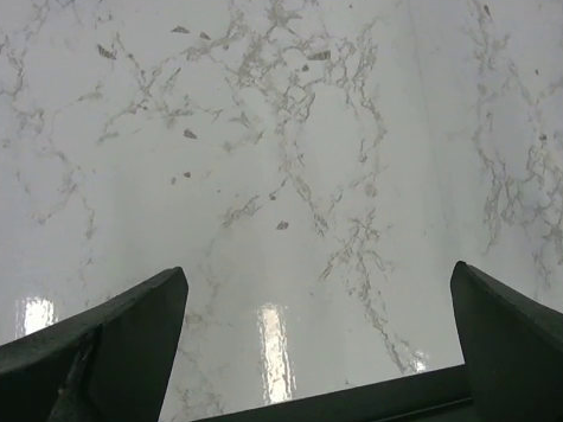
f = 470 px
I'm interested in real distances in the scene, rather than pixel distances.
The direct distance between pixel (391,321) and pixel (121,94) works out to 11.5 inches.
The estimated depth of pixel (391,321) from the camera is 15.8 inches.
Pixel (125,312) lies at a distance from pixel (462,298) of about 3.6 inches.
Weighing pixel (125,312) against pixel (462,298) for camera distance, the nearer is pixel (125,312).
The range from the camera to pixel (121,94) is 14.5 inches.
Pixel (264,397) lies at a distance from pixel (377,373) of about 3.9 inches.
